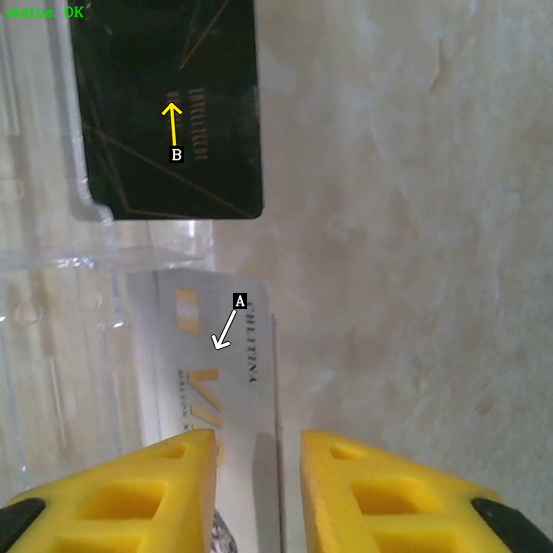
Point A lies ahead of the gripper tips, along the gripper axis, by 0.7 inches.
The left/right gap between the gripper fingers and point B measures 0.7 inches left.
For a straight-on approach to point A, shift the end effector 0.4 inches left and 0.6 inches up.
